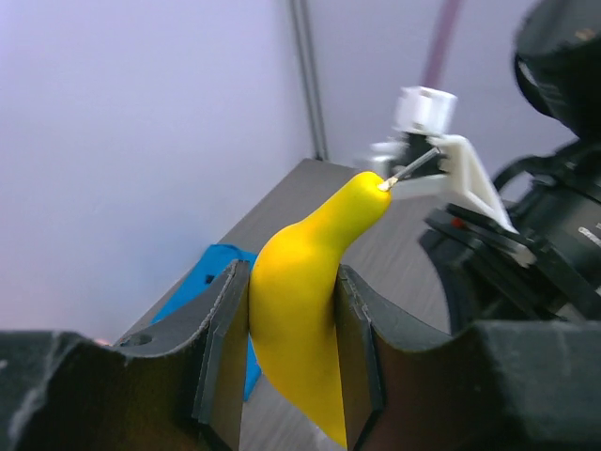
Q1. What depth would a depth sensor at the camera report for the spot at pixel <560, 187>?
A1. 18.2 cm

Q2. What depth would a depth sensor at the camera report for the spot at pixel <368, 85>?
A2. 74.7 cm

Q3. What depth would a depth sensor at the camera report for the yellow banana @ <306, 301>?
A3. 12.1 cm

